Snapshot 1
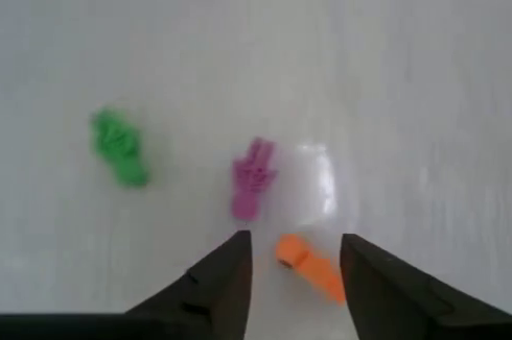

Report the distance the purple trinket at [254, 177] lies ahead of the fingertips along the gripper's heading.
Approx. 0.045 metres

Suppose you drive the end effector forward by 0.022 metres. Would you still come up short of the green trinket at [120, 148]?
Yes

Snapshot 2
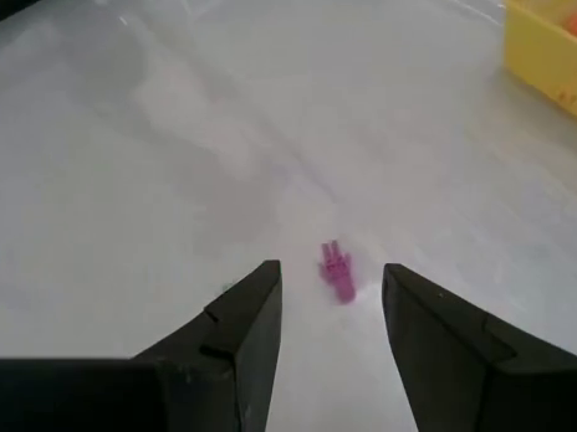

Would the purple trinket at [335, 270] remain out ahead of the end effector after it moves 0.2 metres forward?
No

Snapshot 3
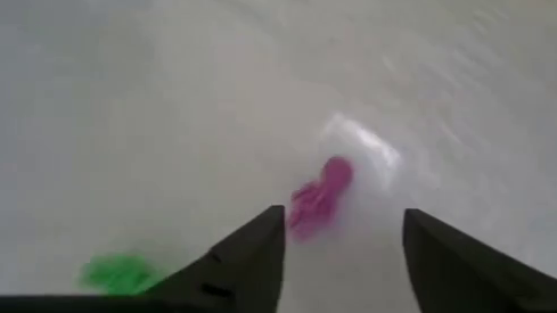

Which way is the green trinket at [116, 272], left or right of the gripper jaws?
Left

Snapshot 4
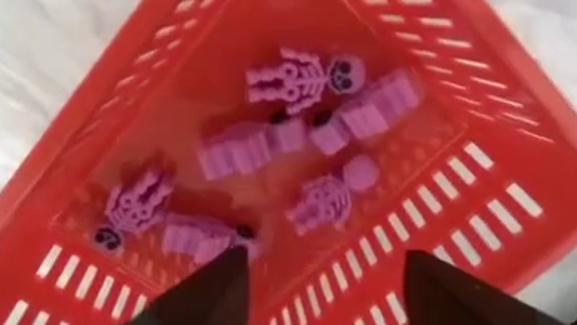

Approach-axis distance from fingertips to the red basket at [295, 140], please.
Approx. 0.050 metres

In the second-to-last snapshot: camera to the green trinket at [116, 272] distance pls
Approx. 0.145 metres

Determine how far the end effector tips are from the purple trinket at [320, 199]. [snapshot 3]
Approx. 0.044 metres

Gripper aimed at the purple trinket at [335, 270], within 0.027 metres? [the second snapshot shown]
No

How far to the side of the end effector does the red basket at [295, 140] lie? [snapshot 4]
Left: 0.007 metres

